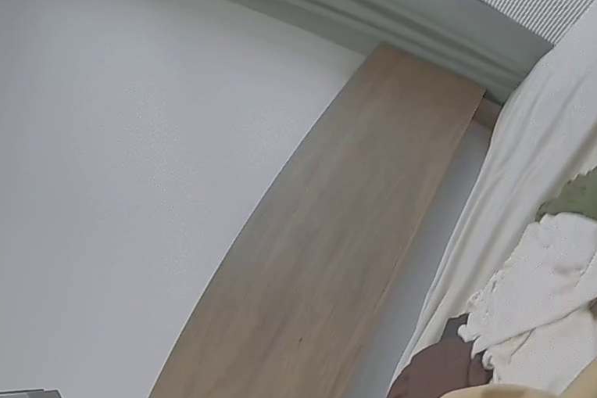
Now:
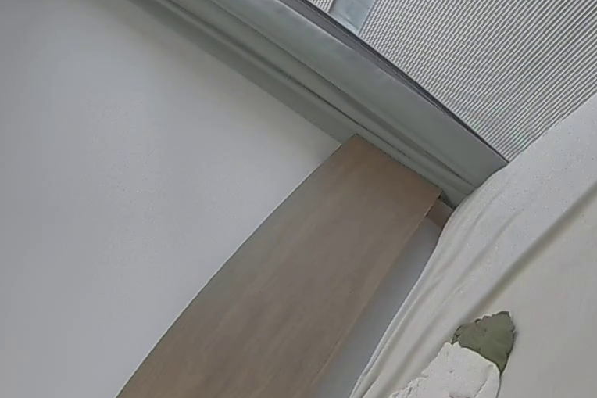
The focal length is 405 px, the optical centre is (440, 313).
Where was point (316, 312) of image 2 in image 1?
[371, 232]
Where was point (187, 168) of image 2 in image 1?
[208, 109]
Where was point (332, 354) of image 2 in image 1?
[394, 275]
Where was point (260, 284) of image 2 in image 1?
[305, 211]
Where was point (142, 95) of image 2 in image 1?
[149, 49]
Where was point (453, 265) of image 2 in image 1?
[516, 154]
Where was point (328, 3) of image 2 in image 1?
out of view
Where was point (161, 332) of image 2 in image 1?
[207, 280]
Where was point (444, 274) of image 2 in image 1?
[507, 165]
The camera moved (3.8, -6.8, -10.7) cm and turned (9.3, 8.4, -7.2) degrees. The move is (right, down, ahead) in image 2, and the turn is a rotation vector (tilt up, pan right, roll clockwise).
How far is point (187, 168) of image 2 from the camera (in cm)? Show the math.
In image 1: (208, 109)
Lens distortion: too large to triangulate
Depth ≈ 110.4 cm
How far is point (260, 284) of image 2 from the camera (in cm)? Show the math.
In image 1: (305, 211)
Lens distortion: too large to triangulate
Depth ≈ 105.1 cm
